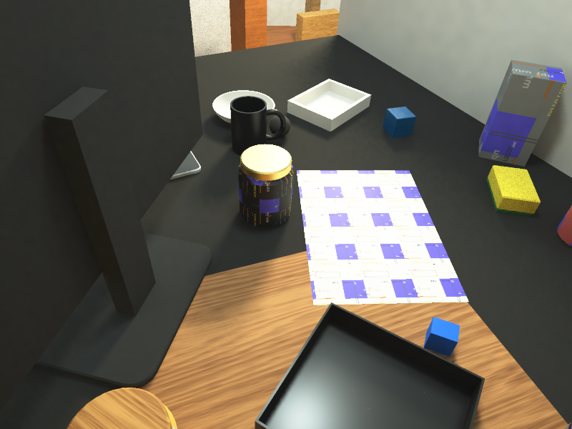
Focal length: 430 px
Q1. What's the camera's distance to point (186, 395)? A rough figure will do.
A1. roughly 0.47 metres

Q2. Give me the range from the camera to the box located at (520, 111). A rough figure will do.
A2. roughly 0.76 metres

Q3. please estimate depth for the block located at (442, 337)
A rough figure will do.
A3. roughly 0.50 metres

